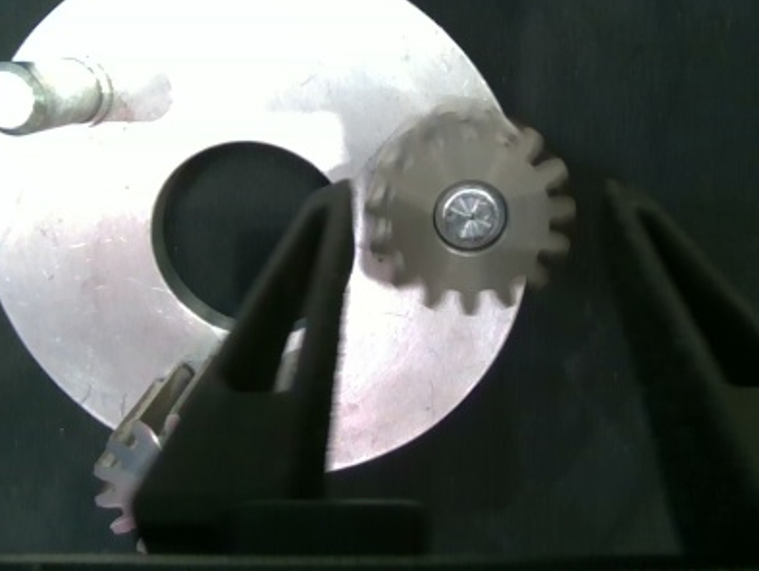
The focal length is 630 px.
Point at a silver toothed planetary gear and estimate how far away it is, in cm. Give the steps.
Location: (469, 207)
Edges: (366, 197), (562, 224)
Apparent size = sqrt((562 - 366)**2 + (224 - 197)**2) = 198 px
Physical size ~ 3.9 cm
Depth = focal length * physical size / apparent size = 630 * 3.9 / 198 = 12.4 cm
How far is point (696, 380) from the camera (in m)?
0.077
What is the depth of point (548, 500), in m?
0.184
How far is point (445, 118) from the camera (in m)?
0.123
